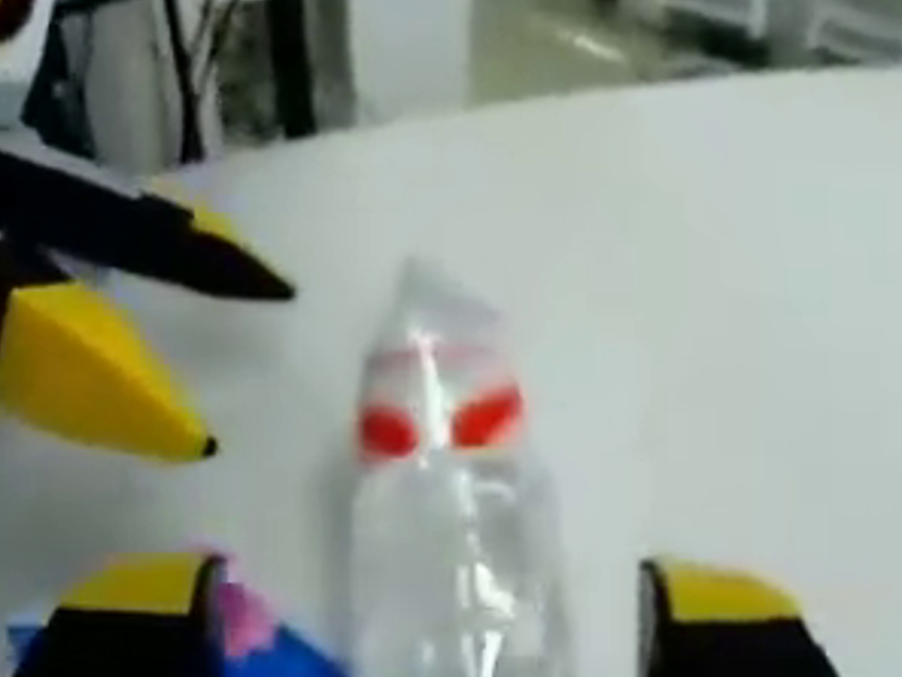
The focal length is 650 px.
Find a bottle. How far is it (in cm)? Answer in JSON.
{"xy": [460, 639], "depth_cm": 12.5}
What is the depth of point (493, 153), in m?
0.41
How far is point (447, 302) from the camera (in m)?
0.21
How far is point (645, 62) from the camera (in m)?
3.04
